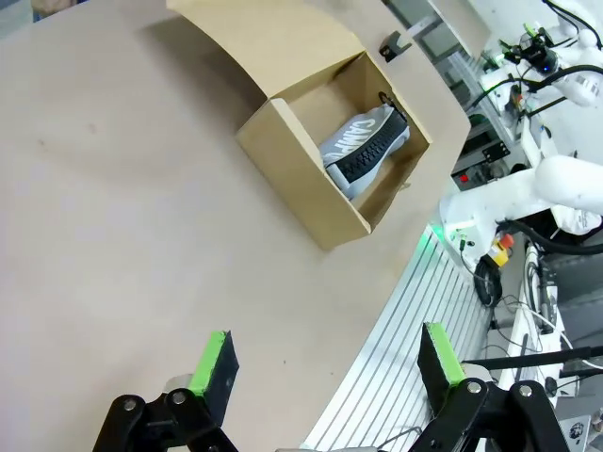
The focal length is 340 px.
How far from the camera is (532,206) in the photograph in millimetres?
693

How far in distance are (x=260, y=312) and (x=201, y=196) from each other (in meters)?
0.141

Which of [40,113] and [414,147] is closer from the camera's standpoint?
[40,113]

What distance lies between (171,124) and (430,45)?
2868 millimetres

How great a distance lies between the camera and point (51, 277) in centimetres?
24.9

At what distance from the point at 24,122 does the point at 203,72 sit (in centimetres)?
23.1

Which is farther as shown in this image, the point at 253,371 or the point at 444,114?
the point at 444,114

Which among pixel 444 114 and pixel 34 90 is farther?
pixel 444 114

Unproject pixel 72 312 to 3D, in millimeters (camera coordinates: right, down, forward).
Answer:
(-206, 73, 253)

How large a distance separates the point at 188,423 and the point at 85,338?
24.2 cm

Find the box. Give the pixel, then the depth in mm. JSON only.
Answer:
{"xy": [297, 169], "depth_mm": 371}

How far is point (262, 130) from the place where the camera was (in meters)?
0.364

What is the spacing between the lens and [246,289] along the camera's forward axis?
1.185ft

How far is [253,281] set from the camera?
0.369m

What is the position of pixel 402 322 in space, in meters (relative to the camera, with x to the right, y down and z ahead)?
(0.215, 0.194, 0.688)

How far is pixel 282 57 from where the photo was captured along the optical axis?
36.3 cm

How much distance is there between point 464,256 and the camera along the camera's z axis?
846 millimetres

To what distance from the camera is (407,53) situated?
0.743 metres
